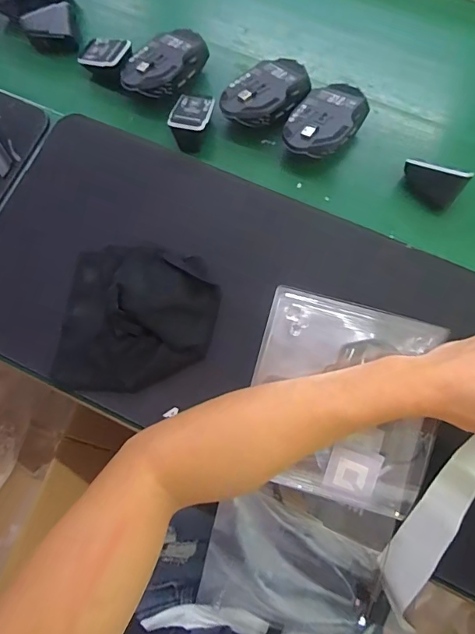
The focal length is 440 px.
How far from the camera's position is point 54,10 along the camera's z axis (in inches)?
21.88

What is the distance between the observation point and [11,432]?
2.551ft

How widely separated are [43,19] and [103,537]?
602 millimetres

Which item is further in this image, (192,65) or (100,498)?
(192,65)

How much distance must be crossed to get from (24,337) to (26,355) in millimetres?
21

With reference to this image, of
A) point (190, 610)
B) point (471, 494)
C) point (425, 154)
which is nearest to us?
point (471, 494)

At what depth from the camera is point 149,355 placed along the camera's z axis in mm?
463

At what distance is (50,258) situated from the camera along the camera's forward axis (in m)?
0.499

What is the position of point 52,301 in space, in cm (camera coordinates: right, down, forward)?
(-20.6, -1.8, 49.0)

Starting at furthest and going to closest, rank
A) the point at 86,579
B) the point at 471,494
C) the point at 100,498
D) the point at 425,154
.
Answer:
the point at 425,154
the point at 471,494
the point at 100,498
the point at 86,579

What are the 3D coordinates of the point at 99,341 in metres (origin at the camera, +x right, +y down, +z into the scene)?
(-0.148, 0.026, 0.470)

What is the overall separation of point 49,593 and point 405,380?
27.6 centimetres

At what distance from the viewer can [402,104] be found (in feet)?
1.820

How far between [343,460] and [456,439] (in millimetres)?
109

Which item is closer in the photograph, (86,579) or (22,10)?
(86,579)

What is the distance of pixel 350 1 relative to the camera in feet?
1.928

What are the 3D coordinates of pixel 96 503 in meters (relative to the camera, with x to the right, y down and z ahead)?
(-0.102, 0.135, 0.318)

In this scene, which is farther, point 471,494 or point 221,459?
point 471,494

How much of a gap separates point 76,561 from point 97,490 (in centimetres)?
5.5

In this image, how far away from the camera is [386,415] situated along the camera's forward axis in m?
0.329

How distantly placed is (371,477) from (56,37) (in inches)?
24.72

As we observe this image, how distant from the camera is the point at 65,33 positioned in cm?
56.2

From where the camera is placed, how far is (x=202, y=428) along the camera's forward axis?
1.125 ft
